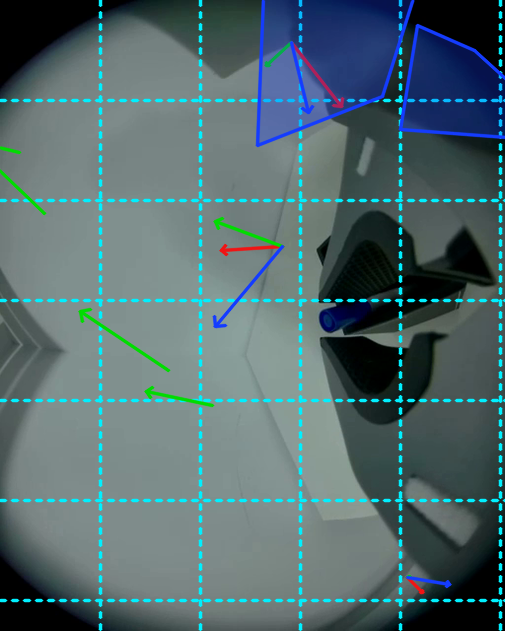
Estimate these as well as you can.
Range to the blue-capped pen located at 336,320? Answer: 94 millimetres
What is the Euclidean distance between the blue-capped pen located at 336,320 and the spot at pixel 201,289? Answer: 427 millimetres
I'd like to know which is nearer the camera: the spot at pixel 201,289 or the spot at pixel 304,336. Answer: the spot at pixel 304,336
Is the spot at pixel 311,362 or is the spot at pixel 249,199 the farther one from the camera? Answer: the spot at pixel 249,199
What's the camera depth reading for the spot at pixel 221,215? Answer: 366 millimetres
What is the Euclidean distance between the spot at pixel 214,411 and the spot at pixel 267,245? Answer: 539 millimetres
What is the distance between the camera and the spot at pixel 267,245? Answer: 446 millimetres
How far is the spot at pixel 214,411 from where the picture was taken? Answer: 397 millimetres
